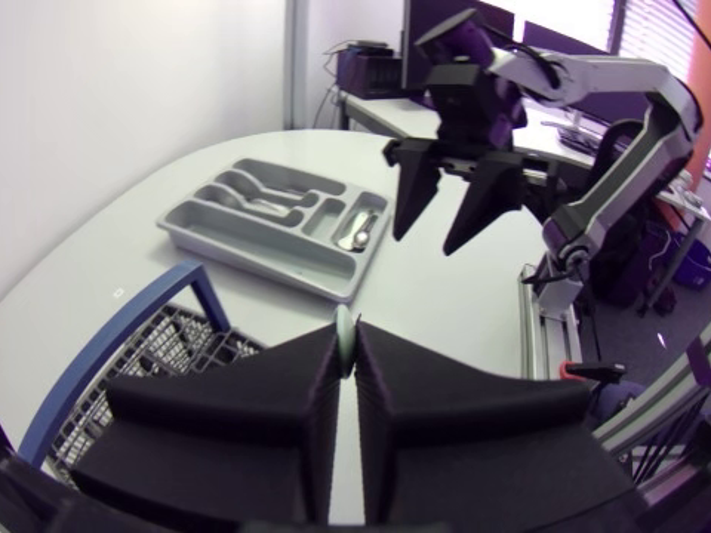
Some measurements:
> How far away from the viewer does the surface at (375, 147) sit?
Approximately 925 mm.
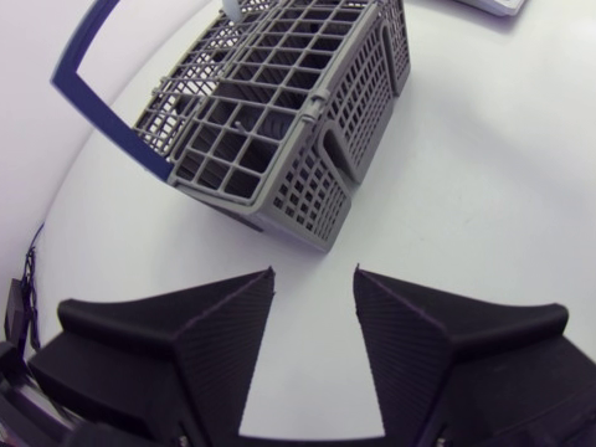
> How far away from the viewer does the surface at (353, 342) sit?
Approximately 199 mm.
